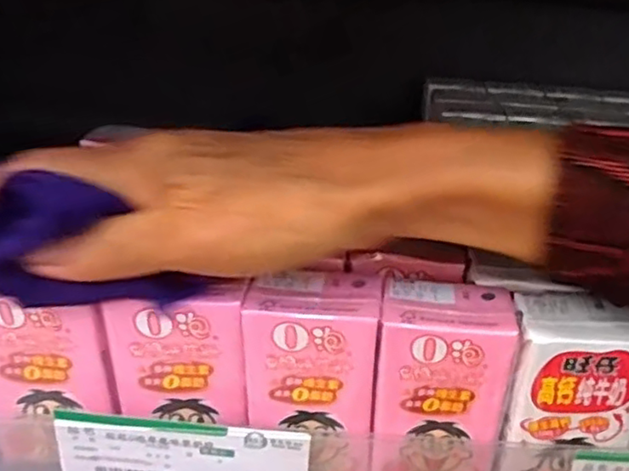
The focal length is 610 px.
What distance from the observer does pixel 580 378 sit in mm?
217

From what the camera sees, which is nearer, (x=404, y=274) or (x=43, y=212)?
(x=43, y=212)

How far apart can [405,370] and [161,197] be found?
10.6 centimetres

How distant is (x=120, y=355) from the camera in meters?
0.25

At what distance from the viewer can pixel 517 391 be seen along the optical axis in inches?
8.81

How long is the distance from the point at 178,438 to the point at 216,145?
0.12 m

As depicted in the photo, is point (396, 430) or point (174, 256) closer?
point (174, 256)

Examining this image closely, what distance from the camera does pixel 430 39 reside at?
0.51 m

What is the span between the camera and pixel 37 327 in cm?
24.6

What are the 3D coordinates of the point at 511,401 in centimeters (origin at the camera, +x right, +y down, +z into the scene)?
(7.5, 6.4, 22.8)

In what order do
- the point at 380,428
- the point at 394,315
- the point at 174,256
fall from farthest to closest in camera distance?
the point at 380,428 > the point at 394,315 > the point at 174,256

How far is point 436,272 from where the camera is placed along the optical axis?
0.849 ft

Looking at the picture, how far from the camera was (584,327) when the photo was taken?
0.715ft

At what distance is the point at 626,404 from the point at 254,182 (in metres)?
0.16

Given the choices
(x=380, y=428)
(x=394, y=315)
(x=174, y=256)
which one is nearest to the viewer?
(x=174, y=256)

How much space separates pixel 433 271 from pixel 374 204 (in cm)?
7.8

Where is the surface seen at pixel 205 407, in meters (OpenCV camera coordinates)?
(-0.042, 0.069, 0.256)

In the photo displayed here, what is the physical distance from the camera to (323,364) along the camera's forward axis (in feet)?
0.77

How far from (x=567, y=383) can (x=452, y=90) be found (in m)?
0.33

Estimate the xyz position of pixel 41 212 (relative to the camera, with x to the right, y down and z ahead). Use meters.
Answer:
(-0.081, -0.007, 0.203)

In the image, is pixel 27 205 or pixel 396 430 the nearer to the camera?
pixel 27 205

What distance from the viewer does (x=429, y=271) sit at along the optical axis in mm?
259

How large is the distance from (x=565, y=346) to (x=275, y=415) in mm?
116
